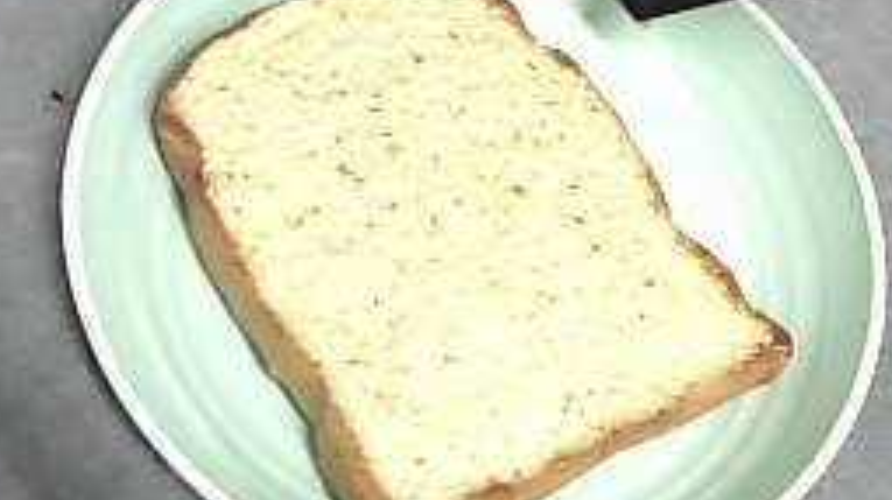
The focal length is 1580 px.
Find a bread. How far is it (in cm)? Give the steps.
Location: (435, 236)
Edge pixels: (252, 341), (625, 133)
Apparent size = sqrt((625 - 252)^2 + (341 - 133)^2) = 427 px
Physical size: about 10.9 cm
Distance from the camera = focal length * physical size / apparent size = 1580 * 10.9 / 427 = 40.3 cm
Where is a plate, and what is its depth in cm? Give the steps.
Location: (739, 131)
Edge pixels: (64, 248), (879, 248)
Apparent size = 879 - 64 = 815 px
Physical size: about 19.7 cm
Distance from the camera = focal length * physical size / apparent size = 1580 * 19.7 / 815 = 38.2 cm
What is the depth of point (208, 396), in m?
0.366
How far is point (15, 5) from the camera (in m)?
0.411
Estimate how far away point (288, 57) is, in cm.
39.3
